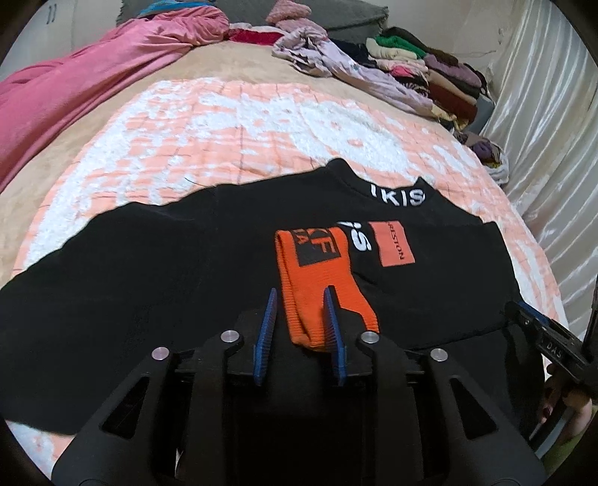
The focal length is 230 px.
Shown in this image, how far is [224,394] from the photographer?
0.165ft

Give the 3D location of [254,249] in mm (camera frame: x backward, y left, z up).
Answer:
(-149, 29, -7)

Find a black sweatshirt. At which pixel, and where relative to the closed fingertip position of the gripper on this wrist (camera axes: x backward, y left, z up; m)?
[150, 269], offset (0.013, 0.090, 0.016)

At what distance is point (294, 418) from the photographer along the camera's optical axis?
0.095 meters

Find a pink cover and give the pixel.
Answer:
(86,82)

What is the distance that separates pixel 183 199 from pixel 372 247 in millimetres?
153

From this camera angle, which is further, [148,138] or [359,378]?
[148,138]

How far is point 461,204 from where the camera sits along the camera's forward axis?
0.307m

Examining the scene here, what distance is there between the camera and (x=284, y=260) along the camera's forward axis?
0.152 m

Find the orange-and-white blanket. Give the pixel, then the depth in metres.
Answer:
[232,123], 0.277 metres

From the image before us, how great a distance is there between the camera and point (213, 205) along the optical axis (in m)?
0.161

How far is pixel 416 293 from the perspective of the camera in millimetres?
164

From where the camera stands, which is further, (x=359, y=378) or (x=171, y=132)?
(x=171, y=132)

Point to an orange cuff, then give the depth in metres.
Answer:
(318, 277), 0.149 metres

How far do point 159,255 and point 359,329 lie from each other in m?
0.121

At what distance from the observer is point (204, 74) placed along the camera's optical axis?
44.3 centimetres

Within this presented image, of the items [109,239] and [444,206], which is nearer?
[109,239]

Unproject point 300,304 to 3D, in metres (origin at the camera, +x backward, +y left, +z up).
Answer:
(-0.136, -0.001, -0.040)

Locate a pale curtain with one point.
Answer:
[553, 131]

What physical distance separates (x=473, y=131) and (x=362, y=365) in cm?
206.4

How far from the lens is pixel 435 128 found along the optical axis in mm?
620

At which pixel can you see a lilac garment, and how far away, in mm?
(336, 56), 642 mm

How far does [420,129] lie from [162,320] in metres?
0.687
